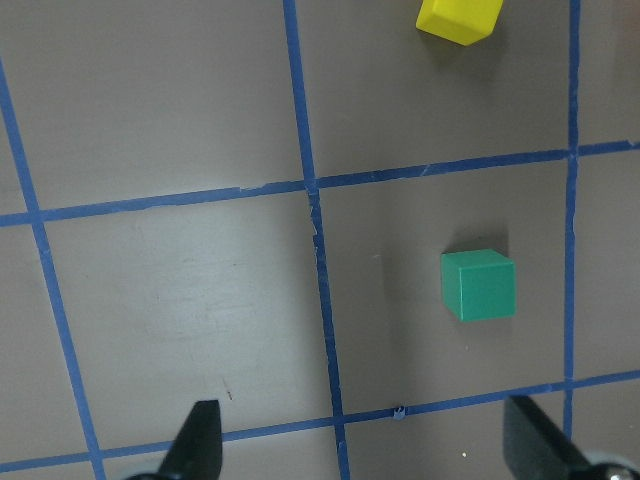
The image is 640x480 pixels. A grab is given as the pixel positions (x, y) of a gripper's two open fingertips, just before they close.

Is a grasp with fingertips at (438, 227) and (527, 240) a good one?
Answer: No

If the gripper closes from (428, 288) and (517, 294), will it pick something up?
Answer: Yes

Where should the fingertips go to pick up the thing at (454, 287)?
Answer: [[471, 321], [476, 238]]

